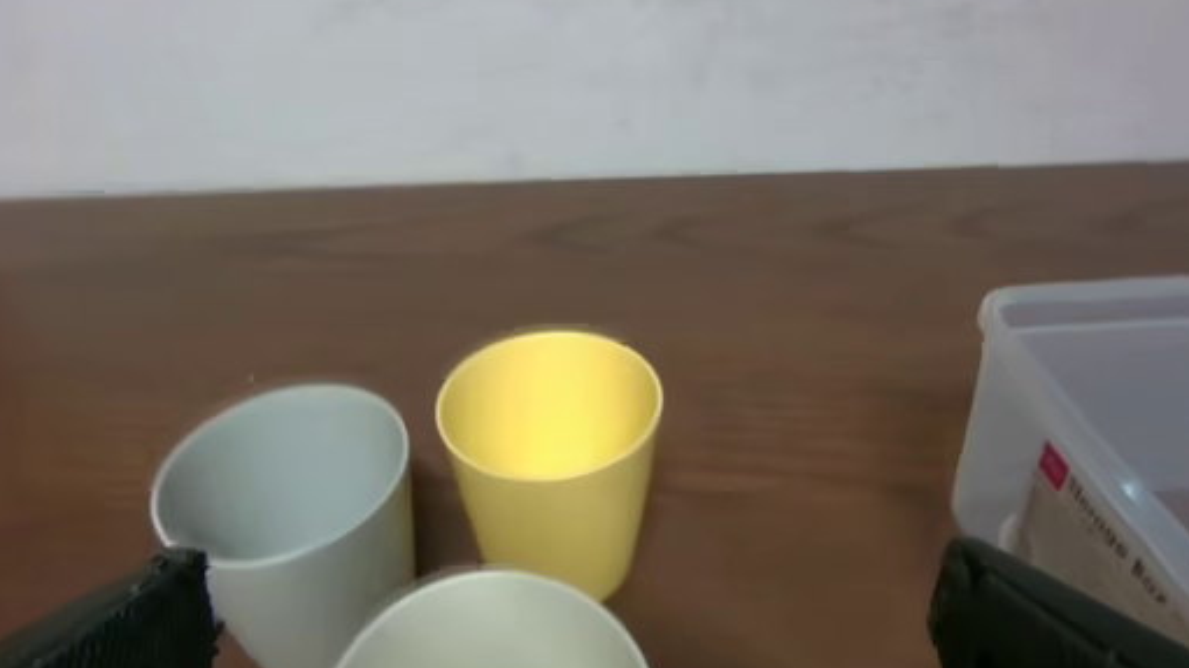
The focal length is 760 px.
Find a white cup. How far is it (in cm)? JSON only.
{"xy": [492, 652], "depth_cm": 20.9}
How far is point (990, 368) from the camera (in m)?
0.269
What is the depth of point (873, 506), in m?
0.319
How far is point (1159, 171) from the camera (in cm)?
58.0
